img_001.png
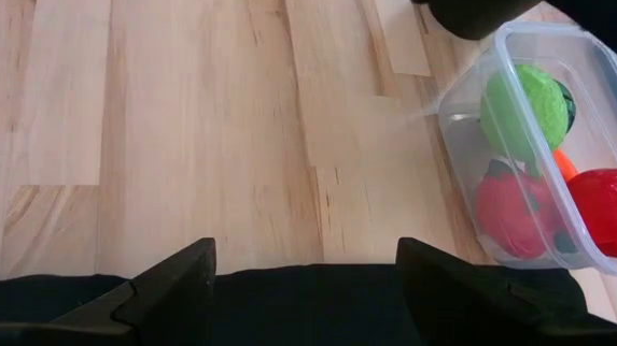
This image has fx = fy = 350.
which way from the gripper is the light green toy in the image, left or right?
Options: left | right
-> right
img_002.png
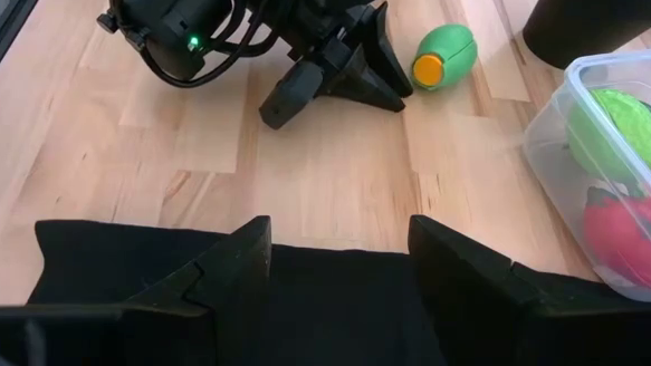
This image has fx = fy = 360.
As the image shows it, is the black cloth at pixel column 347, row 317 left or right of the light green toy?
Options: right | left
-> left
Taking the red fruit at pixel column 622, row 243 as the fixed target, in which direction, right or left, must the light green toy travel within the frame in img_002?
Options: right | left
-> right
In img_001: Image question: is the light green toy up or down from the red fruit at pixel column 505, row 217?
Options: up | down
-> up
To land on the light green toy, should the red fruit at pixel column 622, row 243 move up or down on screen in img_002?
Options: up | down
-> up
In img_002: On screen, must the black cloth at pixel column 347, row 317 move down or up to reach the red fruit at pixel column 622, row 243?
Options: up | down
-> up
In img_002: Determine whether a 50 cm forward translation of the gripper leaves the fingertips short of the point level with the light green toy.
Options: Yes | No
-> No
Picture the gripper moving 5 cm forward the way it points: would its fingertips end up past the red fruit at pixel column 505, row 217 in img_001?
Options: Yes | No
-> No
